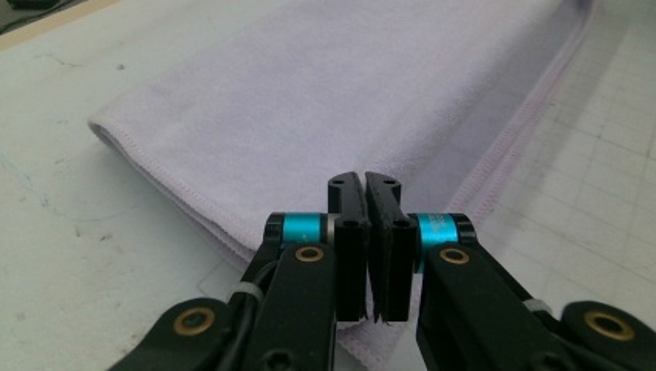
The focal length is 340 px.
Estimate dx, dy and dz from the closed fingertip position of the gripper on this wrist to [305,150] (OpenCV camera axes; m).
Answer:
(-0.022, -0.026, 0.068)

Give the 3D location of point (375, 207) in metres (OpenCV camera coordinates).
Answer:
(0.013, 0.006, 0.092)

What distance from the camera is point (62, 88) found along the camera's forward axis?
22.6 centimetres

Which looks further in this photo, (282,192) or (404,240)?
(282,192)

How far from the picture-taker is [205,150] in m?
0.179

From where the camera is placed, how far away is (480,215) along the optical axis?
0.163m

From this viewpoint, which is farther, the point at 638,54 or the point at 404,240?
the point at 638,54

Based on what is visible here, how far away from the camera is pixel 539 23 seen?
25.6cm

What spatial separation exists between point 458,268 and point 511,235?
0.352 ft

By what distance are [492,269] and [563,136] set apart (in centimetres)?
17.1

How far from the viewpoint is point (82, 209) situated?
167mm

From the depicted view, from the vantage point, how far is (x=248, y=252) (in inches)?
4.94

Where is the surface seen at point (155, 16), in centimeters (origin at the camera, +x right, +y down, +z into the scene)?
(-14.7, -14.5, 28.4)

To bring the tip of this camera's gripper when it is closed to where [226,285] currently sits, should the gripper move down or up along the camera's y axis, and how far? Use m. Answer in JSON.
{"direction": "down", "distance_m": 0.035}

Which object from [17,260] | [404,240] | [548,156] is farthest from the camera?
[548,156]

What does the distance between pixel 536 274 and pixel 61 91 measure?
0.982 ft

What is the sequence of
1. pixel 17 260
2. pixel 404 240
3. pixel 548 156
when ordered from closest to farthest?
1. pixel 404 240
2. pixel 17 260
3. pixel 548 156

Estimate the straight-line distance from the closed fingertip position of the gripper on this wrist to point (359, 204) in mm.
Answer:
22

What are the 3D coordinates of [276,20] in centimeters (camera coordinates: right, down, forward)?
(-4.0, -12.7, 25.8)

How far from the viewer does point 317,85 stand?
21.5 centimetres

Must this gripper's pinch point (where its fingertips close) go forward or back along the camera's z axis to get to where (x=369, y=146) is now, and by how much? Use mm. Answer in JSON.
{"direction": "forward", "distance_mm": 67}

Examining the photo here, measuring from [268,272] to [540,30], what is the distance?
0.291 meters

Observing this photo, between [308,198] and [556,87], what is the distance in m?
0.186

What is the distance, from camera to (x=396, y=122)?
18.9 cm

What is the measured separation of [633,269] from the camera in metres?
0.146

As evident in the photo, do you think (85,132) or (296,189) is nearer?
(296,189)

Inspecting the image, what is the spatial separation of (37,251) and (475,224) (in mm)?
205
